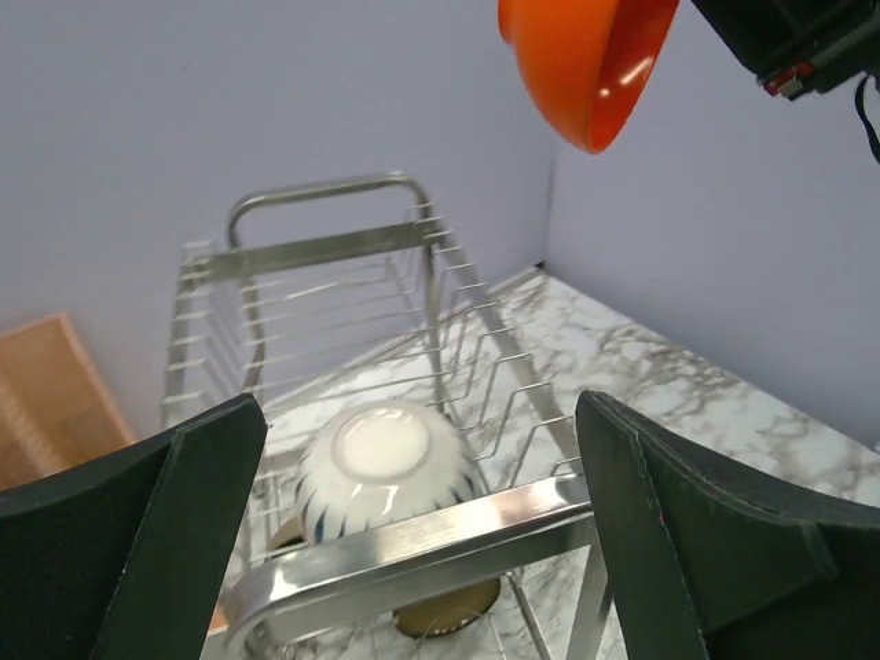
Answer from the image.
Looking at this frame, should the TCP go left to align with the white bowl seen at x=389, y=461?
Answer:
Yes
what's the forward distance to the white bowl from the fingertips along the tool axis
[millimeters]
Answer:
About 54 mm.
